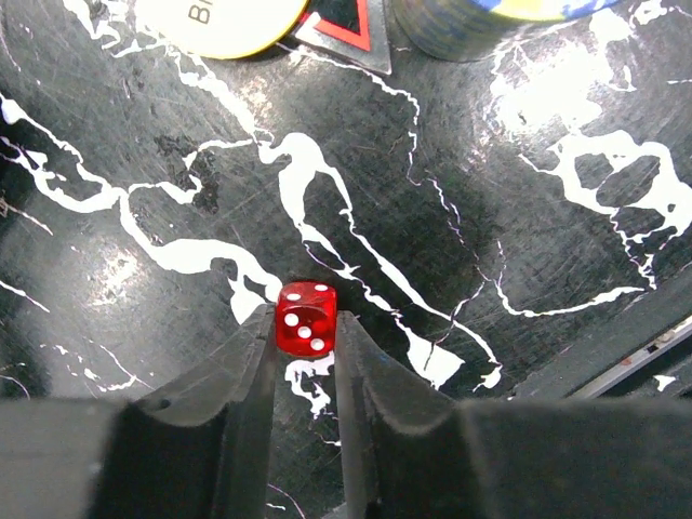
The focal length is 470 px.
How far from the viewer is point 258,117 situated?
134 millimetres

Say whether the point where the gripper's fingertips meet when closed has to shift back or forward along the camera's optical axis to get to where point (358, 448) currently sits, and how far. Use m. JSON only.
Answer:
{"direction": "back", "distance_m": 0.068}

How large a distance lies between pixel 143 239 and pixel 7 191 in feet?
0.159

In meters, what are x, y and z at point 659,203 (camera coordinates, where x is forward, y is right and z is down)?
(0.136, 0.087, -0.015)

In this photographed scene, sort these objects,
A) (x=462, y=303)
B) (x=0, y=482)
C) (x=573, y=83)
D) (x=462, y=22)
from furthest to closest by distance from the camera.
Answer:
(x=462, y=303), (x=573, y=83), (x=462, y=22), (x=0, y=482)

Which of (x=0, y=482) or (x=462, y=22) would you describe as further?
(x=462, y=22)

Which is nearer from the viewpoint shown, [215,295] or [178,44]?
[178,44]

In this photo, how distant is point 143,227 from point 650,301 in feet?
0.518

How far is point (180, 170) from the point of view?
0.140 m

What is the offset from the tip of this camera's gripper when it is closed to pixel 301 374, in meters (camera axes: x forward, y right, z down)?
(0.011, -0.002, 0.020)

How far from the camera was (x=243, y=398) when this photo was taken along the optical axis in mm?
79

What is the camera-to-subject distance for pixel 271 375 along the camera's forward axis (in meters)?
0.135

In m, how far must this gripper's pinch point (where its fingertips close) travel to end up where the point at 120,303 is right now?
0.065

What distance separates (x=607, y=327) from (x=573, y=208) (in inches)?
1.58

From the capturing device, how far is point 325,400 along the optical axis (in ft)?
0.532

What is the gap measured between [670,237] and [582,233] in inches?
0.95

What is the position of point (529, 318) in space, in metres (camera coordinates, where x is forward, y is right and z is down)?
(0.149, 0.056, 0.018)

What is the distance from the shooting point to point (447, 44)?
104mm

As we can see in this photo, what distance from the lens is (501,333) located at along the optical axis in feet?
0.495

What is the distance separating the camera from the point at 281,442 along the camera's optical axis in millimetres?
169

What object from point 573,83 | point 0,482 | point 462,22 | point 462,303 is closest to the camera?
point 0,482

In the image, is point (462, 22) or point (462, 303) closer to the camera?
point (462, 22)

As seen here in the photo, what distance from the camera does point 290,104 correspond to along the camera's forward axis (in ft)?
0.435

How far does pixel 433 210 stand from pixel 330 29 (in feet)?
0.187

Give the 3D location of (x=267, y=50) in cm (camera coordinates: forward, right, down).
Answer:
(12.8, -2.2, -5.8)

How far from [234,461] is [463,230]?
97mm

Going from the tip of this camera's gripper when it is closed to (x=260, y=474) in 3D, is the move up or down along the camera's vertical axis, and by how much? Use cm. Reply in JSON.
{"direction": "down", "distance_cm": 3.1}
